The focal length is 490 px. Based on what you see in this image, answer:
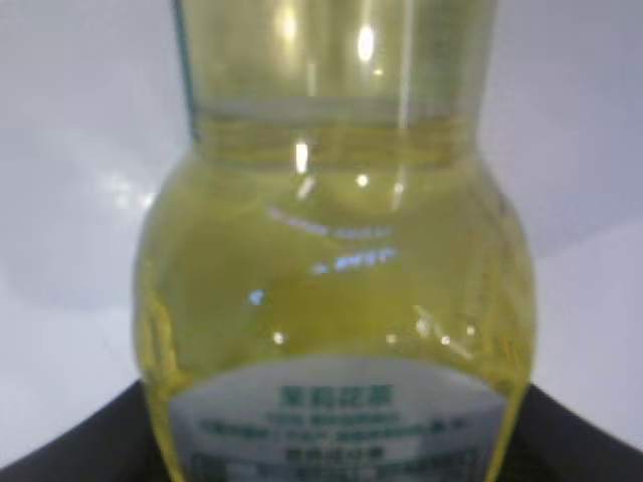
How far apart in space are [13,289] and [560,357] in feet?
0.54

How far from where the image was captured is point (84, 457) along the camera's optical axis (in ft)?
0.22

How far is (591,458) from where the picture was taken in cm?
6.6

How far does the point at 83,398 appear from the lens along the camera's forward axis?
6.27 inches

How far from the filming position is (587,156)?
12.8 cm

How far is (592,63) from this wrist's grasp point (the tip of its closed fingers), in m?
0.10

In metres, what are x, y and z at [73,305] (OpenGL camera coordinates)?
(-0.073, -0.024, -0.146)

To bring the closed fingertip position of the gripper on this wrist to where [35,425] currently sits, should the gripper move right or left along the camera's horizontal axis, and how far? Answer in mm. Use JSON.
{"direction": "left", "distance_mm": 96}

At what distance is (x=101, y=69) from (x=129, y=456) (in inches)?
3.48

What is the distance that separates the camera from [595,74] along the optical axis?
0.12 meters

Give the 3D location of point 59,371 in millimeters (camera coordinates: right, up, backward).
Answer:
(-81, -45, -154)

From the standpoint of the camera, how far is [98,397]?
16.0cm

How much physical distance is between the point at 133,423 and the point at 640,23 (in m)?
0.13

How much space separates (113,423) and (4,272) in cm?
8.7

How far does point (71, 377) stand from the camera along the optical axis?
15.5 centimetres

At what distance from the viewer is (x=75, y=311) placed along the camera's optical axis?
5.78 inches

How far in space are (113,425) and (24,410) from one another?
108mm

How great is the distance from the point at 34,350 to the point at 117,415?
0.09 m

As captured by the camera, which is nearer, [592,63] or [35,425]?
[592,63]

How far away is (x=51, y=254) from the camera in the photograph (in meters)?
0.14

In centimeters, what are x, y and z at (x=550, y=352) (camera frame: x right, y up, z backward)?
(7.2, -4.0, -15.7)
